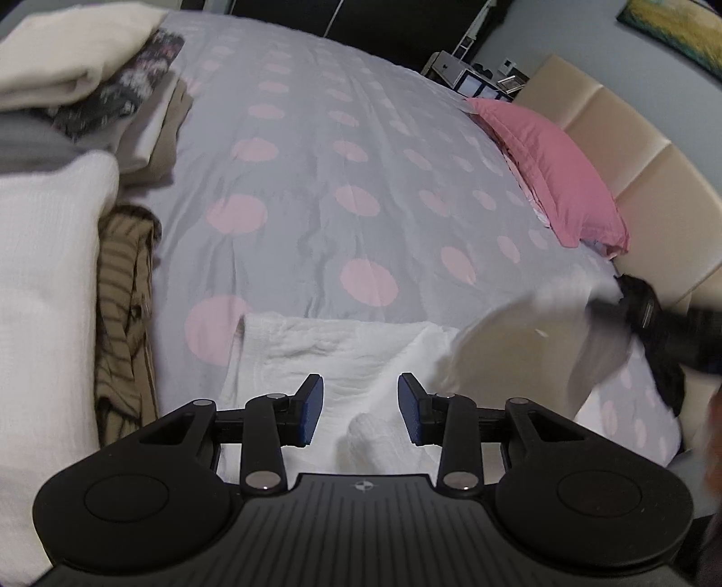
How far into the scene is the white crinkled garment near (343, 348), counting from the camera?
about 292mm
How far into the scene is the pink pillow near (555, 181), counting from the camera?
about 822mm
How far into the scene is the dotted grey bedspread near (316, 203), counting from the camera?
about 425mm
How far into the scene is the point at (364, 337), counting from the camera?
about 309mm
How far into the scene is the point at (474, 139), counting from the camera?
about 926mm
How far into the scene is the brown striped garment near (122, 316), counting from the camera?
about 164mm
